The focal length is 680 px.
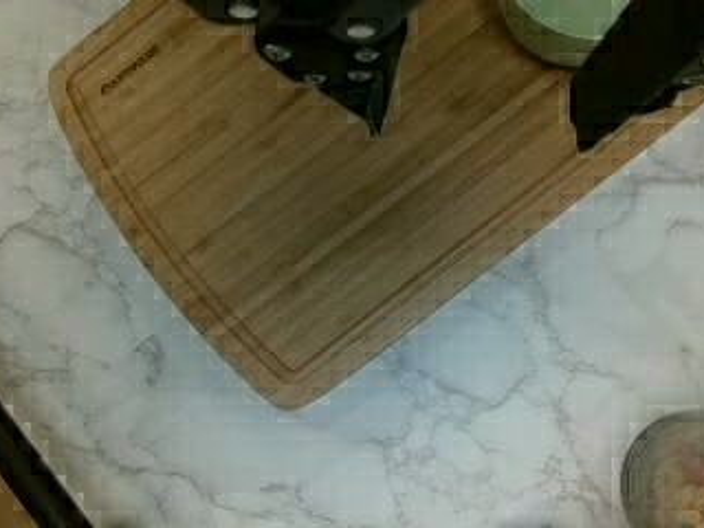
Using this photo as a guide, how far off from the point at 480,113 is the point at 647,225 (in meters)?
0.13

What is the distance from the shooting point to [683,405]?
418 mm

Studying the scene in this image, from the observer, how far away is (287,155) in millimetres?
445

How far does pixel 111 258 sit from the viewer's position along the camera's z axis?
0.46 m

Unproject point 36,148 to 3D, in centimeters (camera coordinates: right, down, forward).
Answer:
(-22.2, -8.1, 47.8)

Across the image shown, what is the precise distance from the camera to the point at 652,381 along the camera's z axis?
1.383ft

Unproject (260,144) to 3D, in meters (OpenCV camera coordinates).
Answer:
(-0.060, -0.079, 0.448)

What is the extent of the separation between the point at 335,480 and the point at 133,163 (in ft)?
0.81

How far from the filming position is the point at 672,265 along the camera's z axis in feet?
1.41

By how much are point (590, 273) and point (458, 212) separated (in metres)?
0.09

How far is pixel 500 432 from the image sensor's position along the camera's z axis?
0.43 metres

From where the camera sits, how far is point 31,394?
458 mm

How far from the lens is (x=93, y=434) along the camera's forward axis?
45.1 centimetres

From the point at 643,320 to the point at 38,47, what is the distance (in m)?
0.45

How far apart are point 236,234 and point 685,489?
290 millimetres

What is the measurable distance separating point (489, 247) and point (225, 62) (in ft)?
0.71

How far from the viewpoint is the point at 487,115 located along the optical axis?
1.440 ft

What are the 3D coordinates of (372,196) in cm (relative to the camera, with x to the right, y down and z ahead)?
(1.3, -4.3, 43.7)
